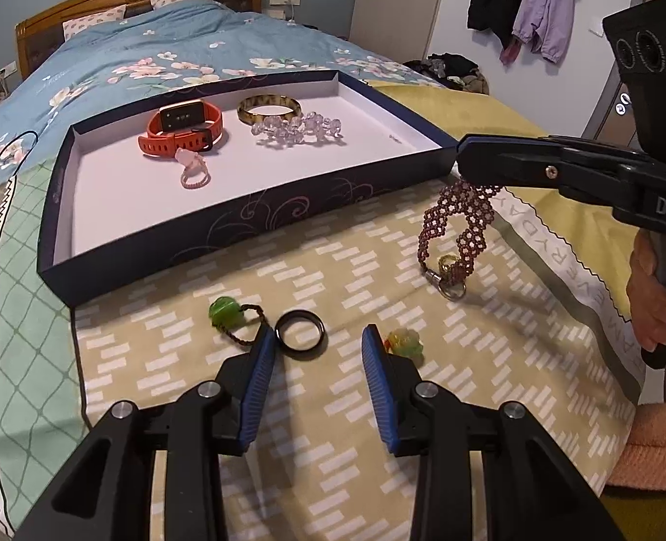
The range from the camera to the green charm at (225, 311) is 4.8 inches.
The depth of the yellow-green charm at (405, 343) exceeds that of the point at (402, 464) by 1.0 inches.
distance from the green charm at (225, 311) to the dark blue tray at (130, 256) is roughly 2.2 inches
